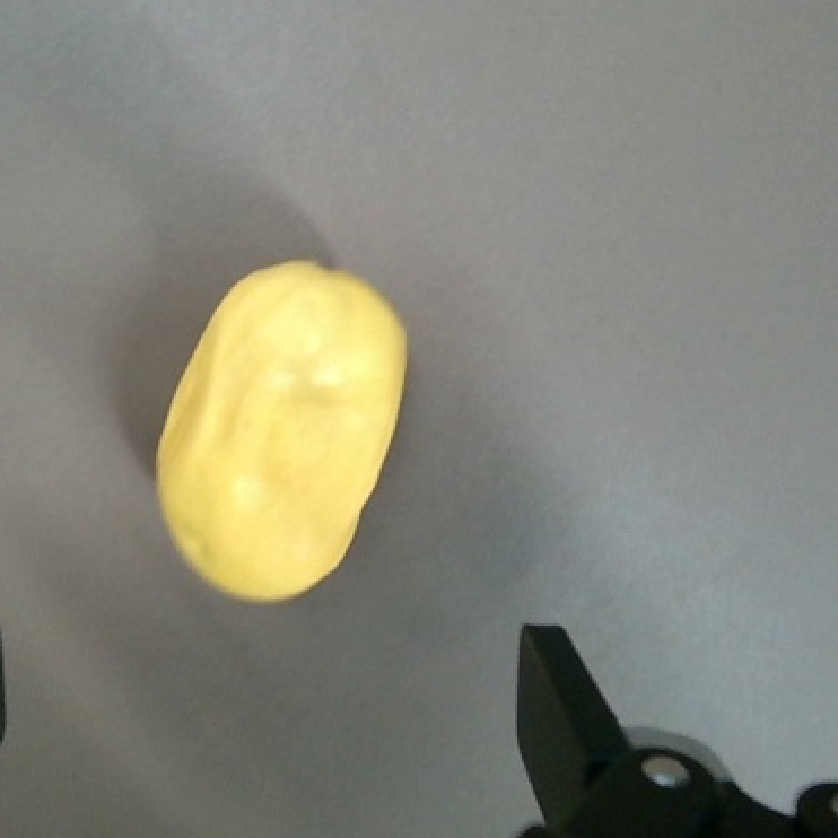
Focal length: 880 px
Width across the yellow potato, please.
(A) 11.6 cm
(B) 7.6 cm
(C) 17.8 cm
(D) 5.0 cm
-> D
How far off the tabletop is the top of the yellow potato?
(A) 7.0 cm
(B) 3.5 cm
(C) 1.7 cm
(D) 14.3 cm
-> A
